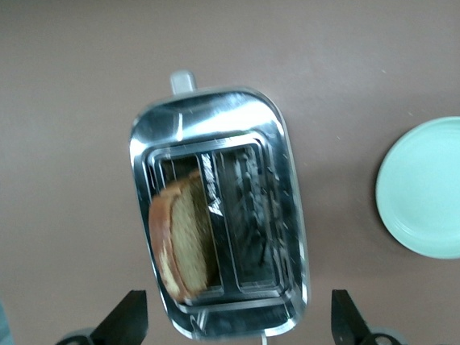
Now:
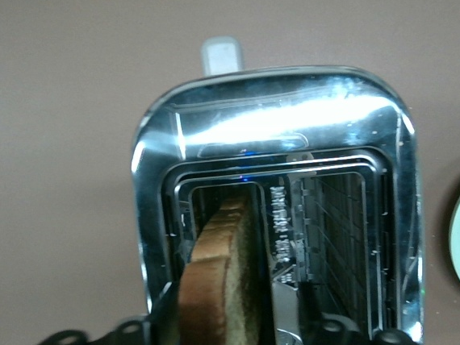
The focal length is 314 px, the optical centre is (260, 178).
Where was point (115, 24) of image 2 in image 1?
[126, 58]
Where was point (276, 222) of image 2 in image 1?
[207, 176]
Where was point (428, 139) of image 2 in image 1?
[359, 123]
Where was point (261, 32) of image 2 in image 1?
[227, 54]
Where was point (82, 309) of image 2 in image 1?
[117, 259]
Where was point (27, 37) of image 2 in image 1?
[71, 72]
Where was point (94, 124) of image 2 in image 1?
[117, 128]
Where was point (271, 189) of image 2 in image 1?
[202, 157]
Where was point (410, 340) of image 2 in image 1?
on the gripper
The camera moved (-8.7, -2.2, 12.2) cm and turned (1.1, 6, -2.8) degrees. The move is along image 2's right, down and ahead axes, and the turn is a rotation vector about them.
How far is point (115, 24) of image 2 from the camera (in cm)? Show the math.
Same point in image 1: (126, 58)
Lens distortion: small
Without the rotation = (126, 58) rotated by (-1.1, -6, 2.8) degrees = (93, 51)
Parallax in y = 51 - 24 = 27 px
Pixels from centre = 51 - 178 = -127 px
Depth = (focal length × move down - pixels from centre × move ahead) / parallax = (314 × (-2.2) - (-127) × 12.2) / 27 = (-690.8 - (-1549.4)) / 27 = 858.6 / 27 = 31.8 cm
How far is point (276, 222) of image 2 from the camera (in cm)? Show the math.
Same point in image 1: (207, 176)
Lens distortion: small
Without the rotation = (207, 176) rotated by (-1.1, -6, 2.8) degrees = (172, 179)
Parallax in x = 172 - 276 = -104 px
Pixels from centre = 172 - 260 = -88 px
Depth = (focal length × move right - pixels from centre × move ahead) / parallax = (314 × (-8.7) - (-88) × 12.2) / (-104) = (-2731.8 - (-1073.6)) / (-104) = -1658.2 / (-104) = 15.9 cm
